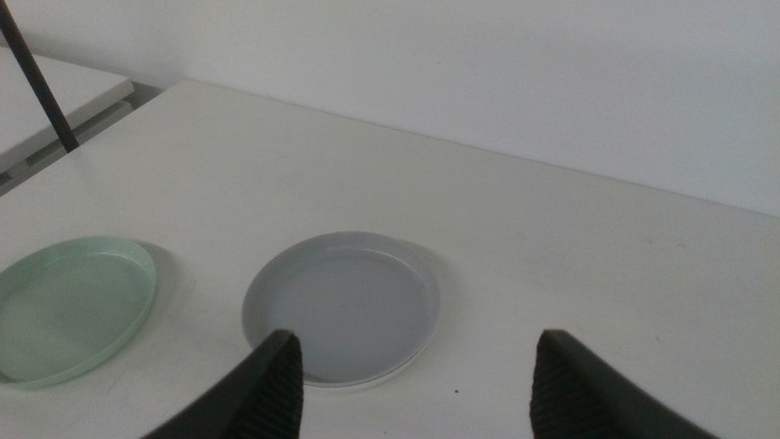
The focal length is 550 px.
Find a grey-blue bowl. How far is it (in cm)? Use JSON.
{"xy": [343, 306], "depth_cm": 52.8}
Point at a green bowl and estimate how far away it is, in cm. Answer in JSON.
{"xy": [73, 306], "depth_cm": 56.3}
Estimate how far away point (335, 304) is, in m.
0.53
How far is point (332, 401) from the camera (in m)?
0.47
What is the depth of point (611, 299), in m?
0.52
